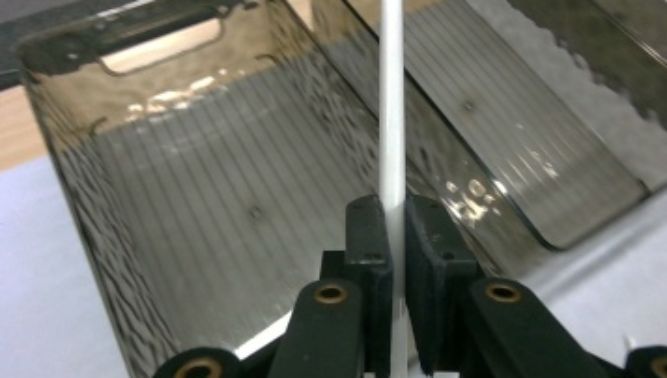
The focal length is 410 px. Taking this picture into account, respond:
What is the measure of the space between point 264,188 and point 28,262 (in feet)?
0.494

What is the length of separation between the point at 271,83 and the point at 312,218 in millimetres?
122

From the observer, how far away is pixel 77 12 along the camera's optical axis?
135.6 cm

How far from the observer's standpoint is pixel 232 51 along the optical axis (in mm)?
323

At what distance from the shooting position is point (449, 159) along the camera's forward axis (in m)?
0.229

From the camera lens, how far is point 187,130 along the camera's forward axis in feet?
1.002

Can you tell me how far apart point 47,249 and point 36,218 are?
0.026 metres

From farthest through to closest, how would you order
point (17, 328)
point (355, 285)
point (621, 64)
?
point (621, 64)
point (17, 328)
point (355, 285)

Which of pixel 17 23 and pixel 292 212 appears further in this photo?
pixel 17 23

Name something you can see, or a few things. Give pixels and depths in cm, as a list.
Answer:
- chopstick (391, 88): 9.4 cm

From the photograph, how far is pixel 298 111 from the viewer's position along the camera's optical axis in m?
0.313

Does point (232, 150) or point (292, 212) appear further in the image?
point (232, 150)

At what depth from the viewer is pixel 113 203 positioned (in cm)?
26.8

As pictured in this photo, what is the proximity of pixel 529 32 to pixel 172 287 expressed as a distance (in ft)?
1.076

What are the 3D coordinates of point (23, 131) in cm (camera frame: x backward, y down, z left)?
(-32.7, -4.4, 23.8)

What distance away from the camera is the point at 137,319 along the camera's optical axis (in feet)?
0.632

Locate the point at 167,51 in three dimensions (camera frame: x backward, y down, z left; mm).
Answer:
(-297, -97, 117)

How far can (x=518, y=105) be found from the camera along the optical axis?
31.9 cm
